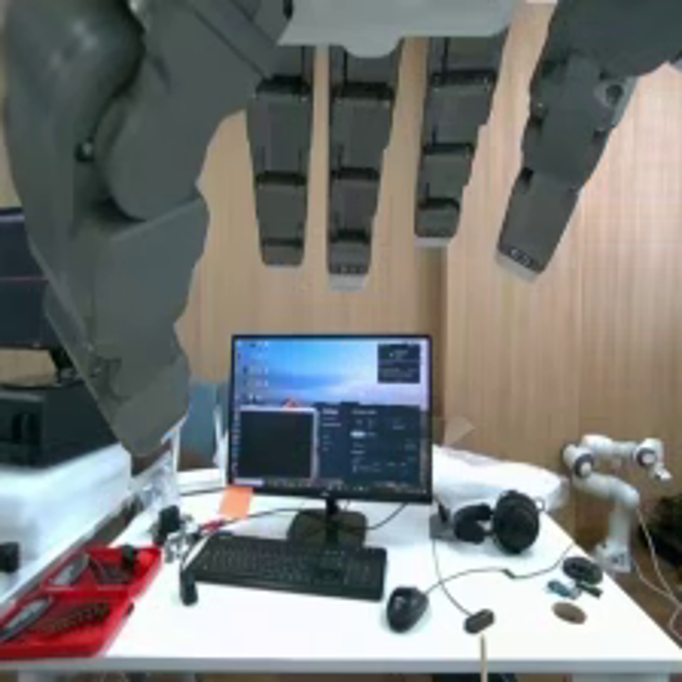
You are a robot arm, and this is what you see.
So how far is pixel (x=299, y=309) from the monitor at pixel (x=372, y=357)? approx. 70.3 in
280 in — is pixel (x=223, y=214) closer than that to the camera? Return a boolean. true
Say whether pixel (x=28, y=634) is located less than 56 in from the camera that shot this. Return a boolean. true
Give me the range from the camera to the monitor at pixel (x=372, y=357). approx. 42.8 in
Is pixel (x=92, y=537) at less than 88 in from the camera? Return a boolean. true
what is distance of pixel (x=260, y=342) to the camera approx. 44.7 in
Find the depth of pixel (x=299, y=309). approx. 111.1 in
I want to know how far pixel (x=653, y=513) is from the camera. approx. 107.8 in
